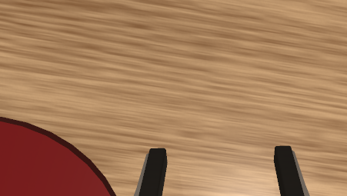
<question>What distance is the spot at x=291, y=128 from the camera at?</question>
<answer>about 12.8 cm</answer>
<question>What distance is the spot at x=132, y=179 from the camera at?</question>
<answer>about 13.8 cm</answer>
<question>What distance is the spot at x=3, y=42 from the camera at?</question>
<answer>about 12.9 cm</answer>
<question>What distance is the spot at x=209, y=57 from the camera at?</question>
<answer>about 12.4 cm</answer>
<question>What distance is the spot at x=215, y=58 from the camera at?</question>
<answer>about 12.4 cm</answer>
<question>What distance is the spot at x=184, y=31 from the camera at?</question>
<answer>about 12.3 cm</answer>
